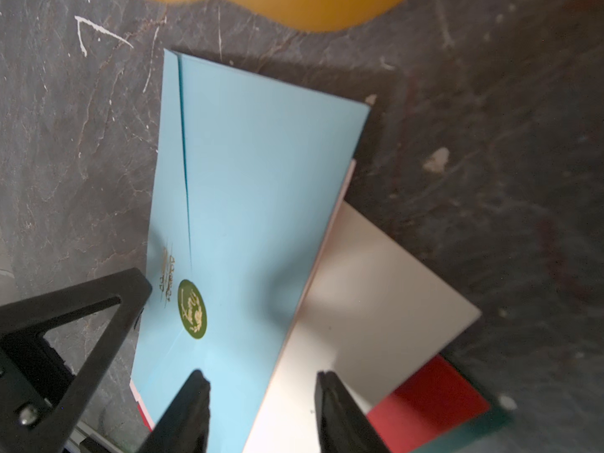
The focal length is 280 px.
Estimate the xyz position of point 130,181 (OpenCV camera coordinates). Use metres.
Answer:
(-0.110, -0.027, 0.166)

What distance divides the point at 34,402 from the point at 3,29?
31.3 cm

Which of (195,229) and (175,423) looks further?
(195,229)

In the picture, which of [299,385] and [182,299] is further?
[182,299]

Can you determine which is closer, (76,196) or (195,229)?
(195,229)

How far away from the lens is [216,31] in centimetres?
11.5

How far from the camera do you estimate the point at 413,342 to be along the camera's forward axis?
10.2cm

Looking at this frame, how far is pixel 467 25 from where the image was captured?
80 mm

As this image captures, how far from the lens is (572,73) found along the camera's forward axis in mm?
74

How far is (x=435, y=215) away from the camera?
0.093 metres

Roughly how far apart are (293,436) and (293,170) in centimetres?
11.5

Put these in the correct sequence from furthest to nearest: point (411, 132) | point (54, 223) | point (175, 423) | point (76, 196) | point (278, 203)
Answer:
1. point (54, 223)
2. point (76, 196)
3. point (278, 203)
4. point (411, 132)
5. point (175, 423)

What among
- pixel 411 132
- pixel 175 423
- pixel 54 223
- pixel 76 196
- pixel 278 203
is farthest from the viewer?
pixel 54 223

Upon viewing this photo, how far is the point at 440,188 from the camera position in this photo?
90mm

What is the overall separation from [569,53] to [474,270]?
0.054 m

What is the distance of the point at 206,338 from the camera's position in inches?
6.04

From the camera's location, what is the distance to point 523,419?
0.305 feet

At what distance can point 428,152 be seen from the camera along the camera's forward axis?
9.0 cm

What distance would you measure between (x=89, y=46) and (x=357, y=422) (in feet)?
0.757

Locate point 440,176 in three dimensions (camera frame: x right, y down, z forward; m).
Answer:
(0.041, -0.014, 0.090)

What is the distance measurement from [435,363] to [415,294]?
22 millimetres

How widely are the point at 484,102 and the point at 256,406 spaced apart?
0.149 meters

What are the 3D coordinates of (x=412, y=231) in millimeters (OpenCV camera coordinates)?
(35, 1, 96)
